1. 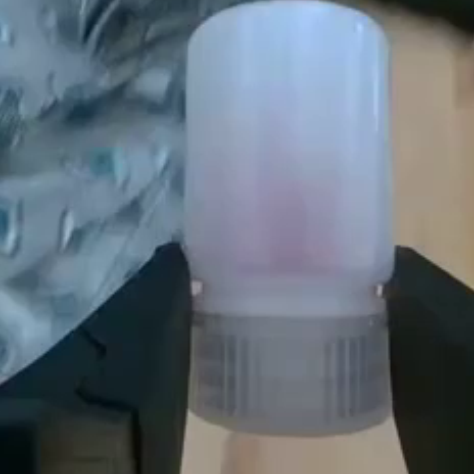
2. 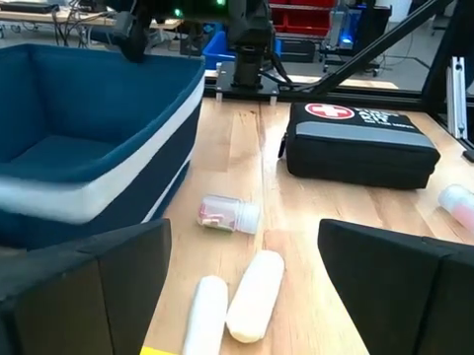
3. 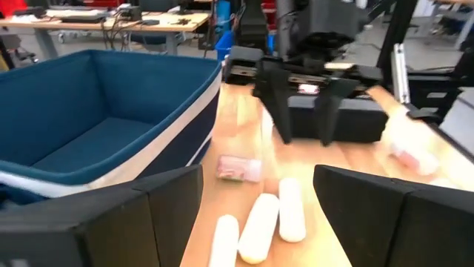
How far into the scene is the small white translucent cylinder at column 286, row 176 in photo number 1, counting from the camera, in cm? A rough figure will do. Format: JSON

{"result_cm": 9}

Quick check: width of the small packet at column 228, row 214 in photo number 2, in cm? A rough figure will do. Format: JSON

{"result_cm": 3}

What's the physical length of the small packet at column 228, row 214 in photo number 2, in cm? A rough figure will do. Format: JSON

{"result_cm": 6}

